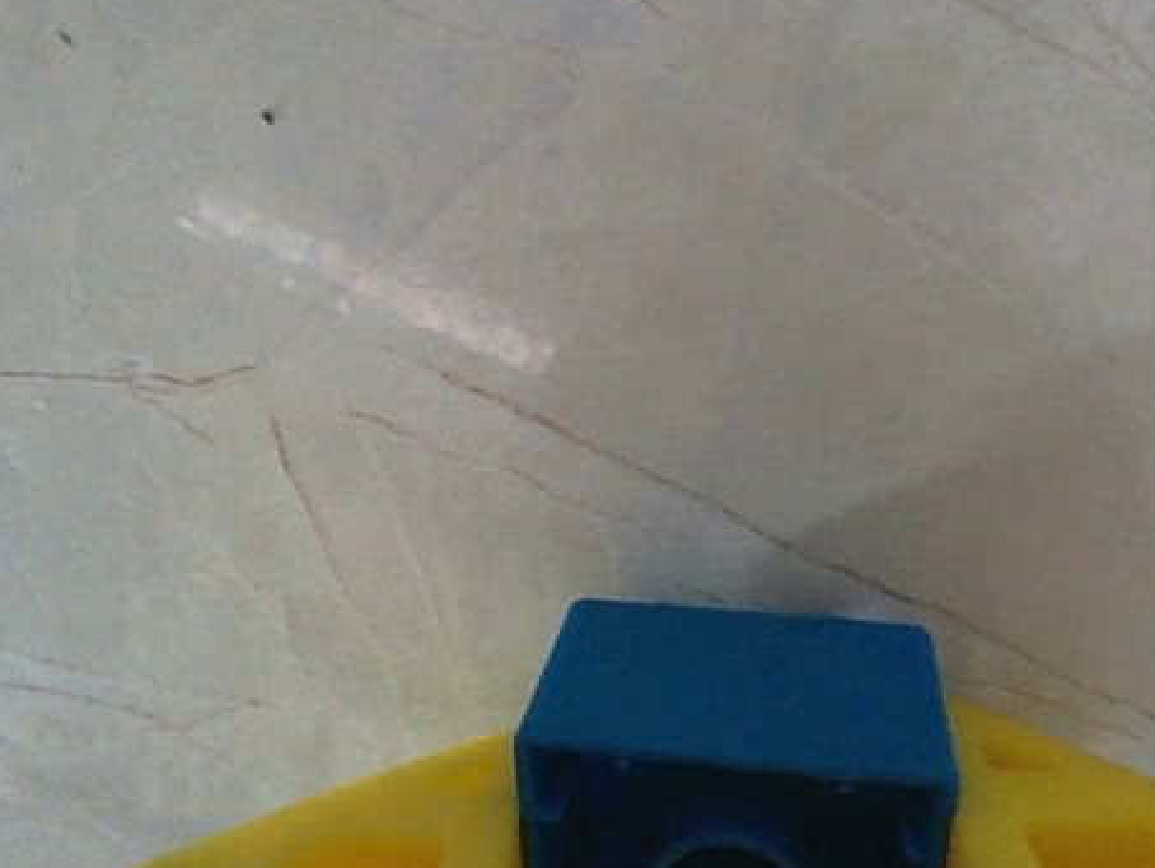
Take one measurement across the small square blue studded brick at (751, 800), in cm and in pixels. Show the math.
Real size ≈ 3.1 cm
Edge pixels: (520, 800), (955, 800)
Apparent size = 955 − 520 = 435 px
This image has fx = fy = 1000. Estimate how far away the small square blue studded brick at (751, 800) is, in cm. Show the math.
Depth = focal length × real size / apparent size = 1000 × 3.1 / 435 = 7.1 cm
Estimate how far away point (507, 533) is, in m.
0.096
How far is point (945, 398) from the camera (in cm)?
8.6
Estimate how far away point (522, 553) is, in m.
0.096
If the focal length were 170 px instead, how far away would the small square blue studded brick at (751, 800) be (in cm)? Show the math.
Depth = focal length × real size / apparent size = 170 × 3.1 / 435 = 1.2 cm
